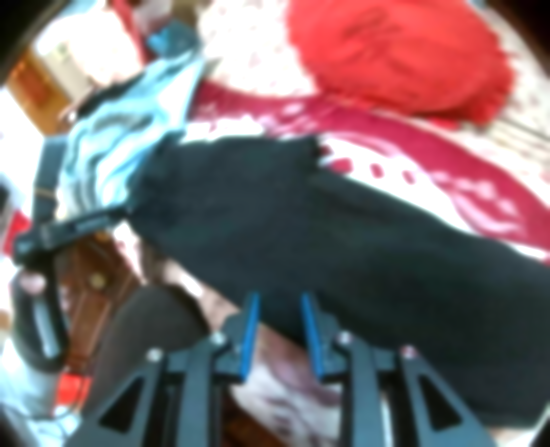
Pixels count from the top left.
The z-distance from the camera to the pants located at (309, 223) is 5.8 in.
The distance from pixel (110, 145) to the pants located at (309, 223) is 17.9 in.
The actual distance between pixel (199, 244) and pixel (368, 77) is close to 13.5 in.
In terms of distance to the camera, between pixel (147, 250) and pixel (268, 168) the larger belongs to pixel (147, 250).
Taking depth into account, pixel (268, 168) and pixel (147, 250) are 8.0 in apart.
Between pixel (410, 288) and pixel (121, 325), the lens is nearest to pixel (410, 288).
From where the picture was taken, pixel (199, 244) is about 6.7 in away.
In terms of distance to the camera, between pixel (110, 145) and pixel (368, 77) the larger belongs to pixel (110, 145).
